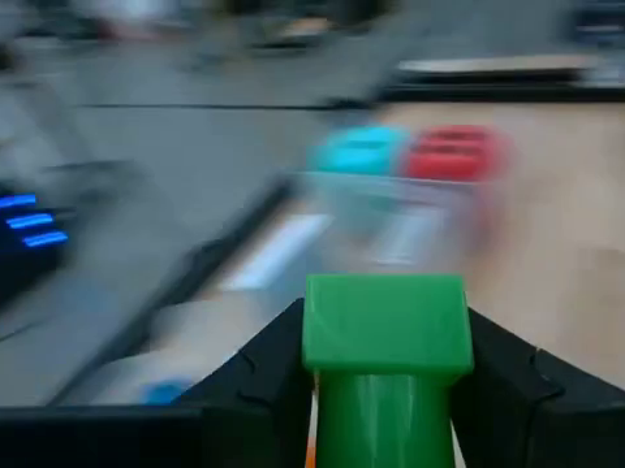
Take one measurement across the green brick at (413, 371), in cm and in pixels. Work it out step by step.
Real size ≈ 2.9 cm
Opposite edges: (311, 371), (470, 371)
Apparent size = 470 - 311 = 159 px
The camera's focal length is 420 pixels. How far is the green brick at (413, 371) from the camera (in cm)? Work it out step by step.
Depth = focal length * real size / apparent size = 420 * 2.9 / 159 = 7.7 cm
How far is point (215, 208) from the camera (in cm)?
223.6
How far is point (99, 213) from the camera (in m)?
2.496
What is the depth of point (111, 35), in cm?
456.8
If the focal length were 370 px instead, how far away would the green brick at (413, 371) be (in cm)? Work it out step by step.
Depth = focal length * real size / apparent size = 370 * 2.9 / 159 = 6.7 cm
